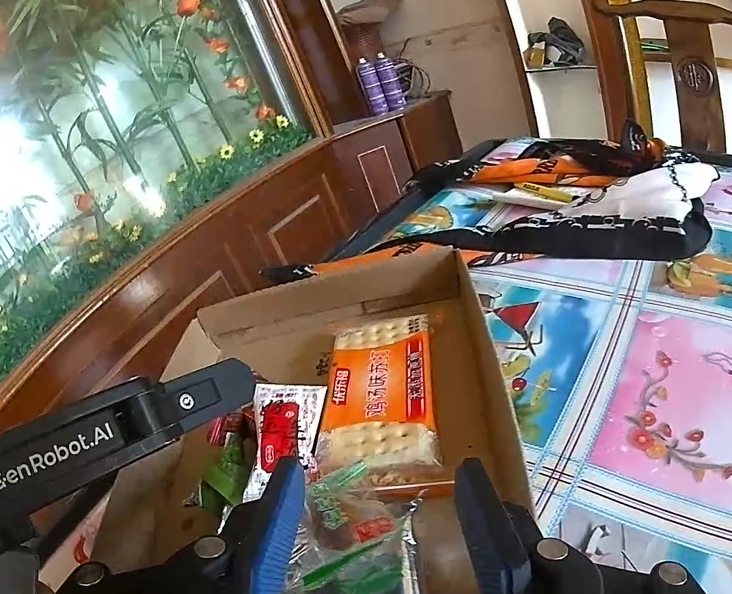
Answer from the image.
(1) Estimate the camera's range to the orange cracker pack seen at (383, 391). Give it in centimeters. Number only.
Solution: 20.0
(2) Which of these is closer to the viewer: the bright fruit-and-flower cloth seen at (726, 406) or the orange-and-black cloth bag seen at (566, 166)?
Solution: bright fruit-and-flower cloth
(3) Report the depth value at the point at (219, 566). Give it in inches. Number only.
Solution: 2.6
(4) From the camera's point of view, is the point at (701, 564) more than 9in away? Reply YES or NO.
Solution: NO
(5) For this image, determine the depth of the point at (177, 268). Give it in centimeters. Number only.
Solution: 93.9
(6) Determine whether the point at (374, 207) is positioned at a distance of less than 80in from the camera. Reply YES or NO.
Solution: YES
